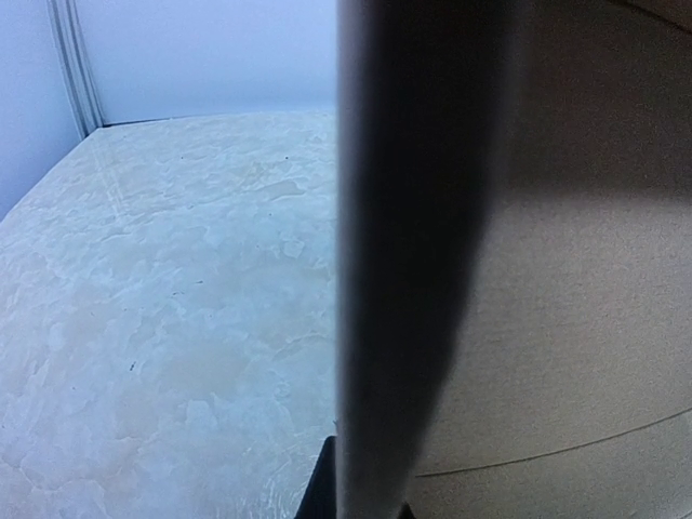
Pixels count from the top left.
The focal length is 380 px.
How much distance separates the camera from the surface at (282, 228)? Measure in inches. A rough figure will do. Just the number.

11

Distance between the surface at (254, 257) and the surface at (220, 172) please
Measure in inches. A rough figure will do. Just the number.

5

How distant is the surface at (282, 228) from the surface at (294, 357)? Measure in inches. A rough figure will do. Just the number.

4

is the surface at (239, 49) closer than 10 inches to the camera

No.

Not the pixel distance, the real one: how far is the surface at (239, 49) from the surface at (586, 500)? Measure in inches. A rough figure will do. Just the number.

22

